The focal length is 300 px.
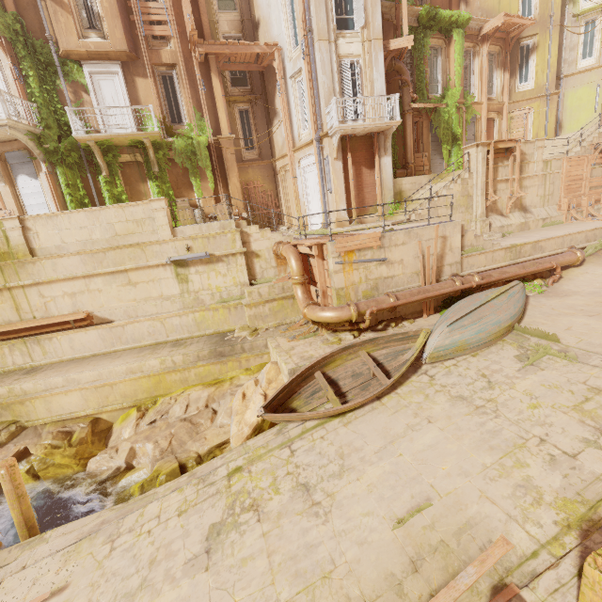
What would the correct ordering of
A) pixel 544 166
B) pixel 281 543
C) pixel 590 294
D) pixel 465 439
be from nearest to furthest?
pixel 281 543 → pixel 465 439 → pixel 590 294 → pixel 544 166

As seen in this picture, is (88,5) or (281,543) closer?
(281,543)

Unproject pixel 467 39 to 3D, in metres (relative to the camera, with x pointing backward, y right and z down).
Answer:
(-19.17, 10.57, -16.69)

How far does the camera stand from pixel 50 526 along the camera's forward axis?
9102 millimetres

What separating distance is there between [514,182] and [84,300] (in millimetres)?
21226

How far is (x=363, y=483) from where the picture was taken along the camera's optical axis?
6254 millimetres

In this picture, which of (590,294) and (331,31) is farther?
(331,31)

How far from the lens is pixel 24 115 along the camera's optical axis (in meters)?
13.3

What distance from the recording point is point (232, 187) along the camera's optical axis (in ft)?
56.8

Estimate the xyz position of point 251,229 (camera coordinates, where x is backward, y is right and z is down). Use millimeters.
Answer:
(-12633, -2073, -3020)

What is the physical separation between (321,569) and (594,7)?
3505 cm

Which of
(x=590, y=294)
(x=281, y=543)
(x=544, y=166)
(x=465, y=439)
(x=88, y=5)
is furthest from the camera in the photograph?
(x=544, y=166)

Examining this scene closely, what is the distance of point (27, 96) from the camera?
45.1ft

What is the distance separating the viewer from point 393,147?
58.9 ft

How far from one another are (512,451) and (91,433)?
12566 millimetres

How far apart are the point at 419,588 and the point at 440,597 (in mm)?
325

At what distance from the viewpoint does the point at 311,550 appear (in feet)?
17.6

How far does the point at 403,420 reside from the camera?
7.49 metres

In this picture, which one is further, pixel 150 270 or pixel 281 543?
pixel 150 270

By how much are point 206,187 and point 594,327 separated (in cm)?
1750

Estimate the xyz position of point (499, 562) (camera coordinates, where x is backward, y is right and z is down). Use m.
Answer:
(-4.45, 2.94, 3.86)

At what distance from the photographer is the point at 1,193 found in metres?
15.0

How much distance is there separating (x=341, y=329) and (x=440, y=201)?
8.77 metres
